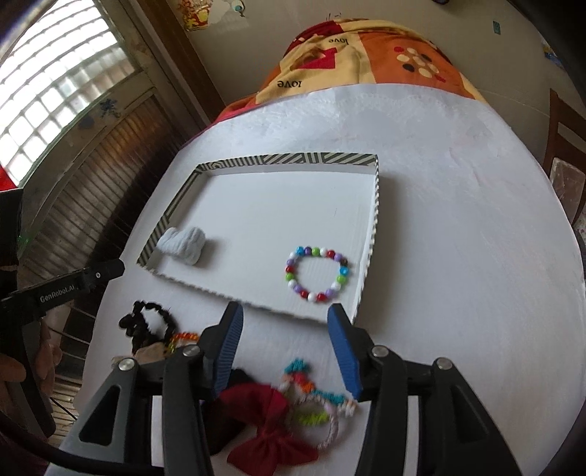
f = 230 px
depth of the surface at (155, 129) relative to the surface at (196, 302), how much more
[mm] Digits only. Answer: 262
How far away does the surface at (344, 260) sit from the point where this was shot? [mm] Digits only. Answer: 235
how far the surface at (344, 234) from the surface at (283, 239)
[mm] Digits only. Answer: 77
Looking at this photo, what's the depth of the surface at (330, 160)? [mm] Digits only. Answer: 304
Tell me whether the surface at (323, 278) is closer to the camera than the surface at (283, 239). (yes/no) Answer: yes
Depth of the surface at (344, 234) from the viewer? [mm] Digits only. Answer: 261
